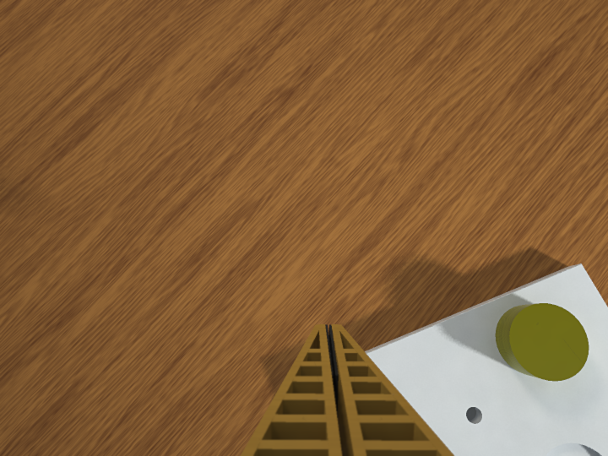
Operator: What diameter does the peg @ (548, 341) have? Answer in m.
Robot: 0.045
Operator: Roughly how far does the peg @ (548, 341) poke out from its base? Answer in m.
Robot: 0.021
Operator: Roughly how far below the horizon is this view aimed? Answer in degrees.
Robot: 75
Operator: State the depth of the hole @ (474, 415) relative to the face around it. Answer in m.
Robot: 0.011
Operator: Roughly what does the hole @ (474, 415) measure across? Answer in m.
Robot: 0.010
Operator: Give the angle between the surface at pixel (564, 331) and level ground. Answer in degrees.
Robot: 0
